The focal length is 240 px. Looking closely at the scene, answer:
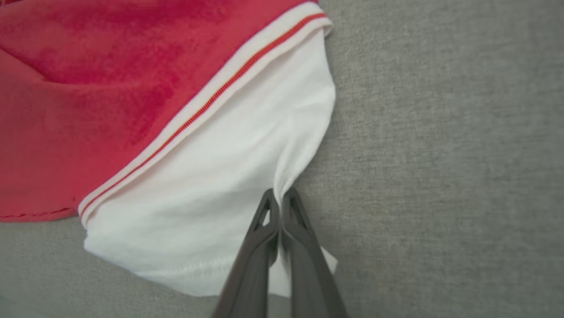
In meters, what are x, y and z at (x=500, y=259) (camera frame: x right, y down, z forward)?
(0.069, 0.031, 0.071)

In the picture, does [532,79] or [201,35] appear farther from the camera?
[201,35]

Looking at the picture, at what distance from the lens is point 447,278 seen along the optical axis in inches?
2.93

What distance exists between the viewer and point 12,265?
0.157 metres

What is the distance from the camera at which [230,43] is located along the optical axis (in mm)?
113

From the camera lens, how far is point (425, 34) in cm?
9.3

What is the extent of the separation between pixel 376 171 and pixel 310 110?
3.6cm

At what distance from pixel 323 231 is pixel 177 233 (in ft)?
0.212

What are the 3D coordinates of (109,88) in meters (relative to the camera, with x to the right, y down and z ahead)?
(-0.092, -0.038, 0.124)

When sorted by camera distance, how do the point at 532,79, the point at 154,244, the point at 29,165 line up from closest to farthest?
1. the point at 532,79
2. the point at 154,244
3. the point at 29,165

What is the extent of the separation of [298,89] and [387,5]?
0.051m

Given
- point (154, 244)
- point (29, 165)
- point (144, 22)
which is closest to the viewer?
point (154, 244)

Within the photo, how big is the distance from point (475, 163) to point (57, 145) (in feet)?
0.695

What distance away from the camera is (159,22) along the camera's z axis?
0.125m

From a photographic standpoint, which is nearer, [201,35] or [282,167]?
[282,167]

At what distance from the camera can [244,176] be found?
0.097m

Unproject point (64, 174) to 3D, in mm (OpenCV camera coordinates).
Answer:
(-135, 9, 139)

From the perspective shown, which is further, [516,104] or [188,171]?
[188,171]

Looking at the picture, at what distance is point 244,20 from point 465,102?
98 millimetres

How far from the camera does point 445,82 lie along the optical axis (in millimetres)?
87

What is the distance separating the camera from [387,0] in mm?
102

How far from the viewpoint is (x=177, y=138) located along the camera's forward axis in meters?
0.112

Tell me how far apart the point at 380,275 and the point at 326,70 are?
0.082 m
